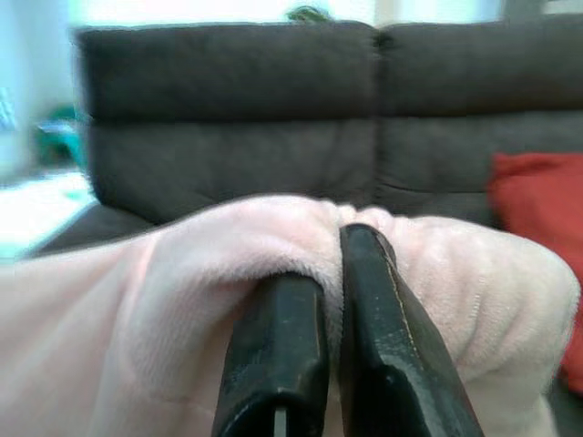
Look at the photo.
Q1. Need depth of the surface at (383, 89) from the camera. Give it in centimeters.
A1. The surface at (383, 89) sits about 87.4 cm away.

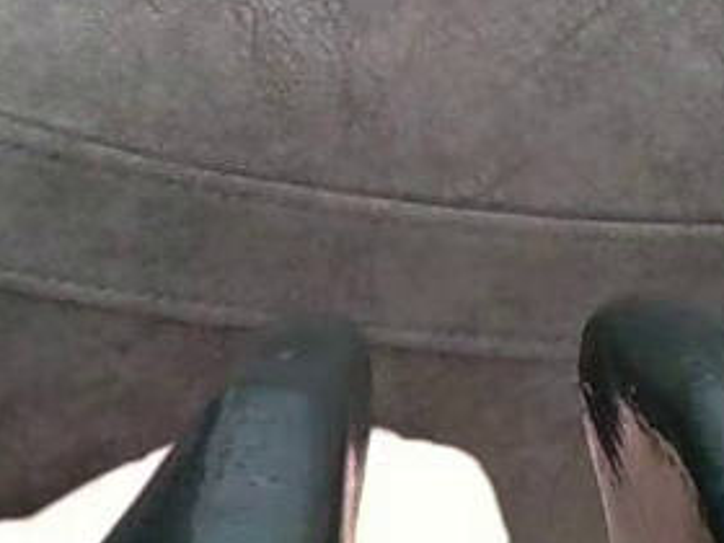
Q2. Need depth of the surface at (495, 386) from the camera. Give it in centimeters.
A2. The surface at (495, 386) sits about 28.9 cm away.

